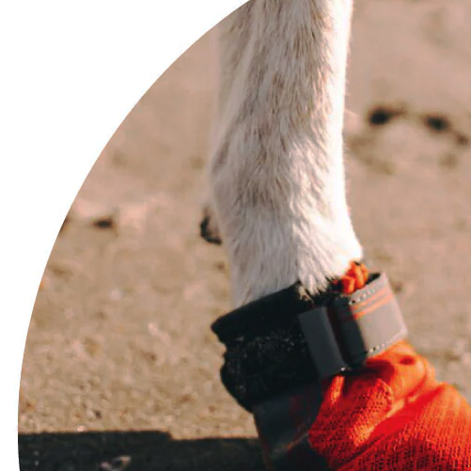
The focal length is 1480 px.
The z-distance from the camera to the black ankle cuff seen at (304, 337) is 43.8 cm.
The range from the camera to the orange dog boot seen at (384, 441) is 43.0 cm.
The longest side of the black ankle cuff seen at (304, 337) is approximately 5.5 cm.
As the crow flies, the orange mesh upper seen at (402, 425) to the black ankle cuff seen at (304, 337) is 3.9 cm.
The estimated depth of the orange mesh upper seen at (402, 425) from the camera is 43.4 cm.
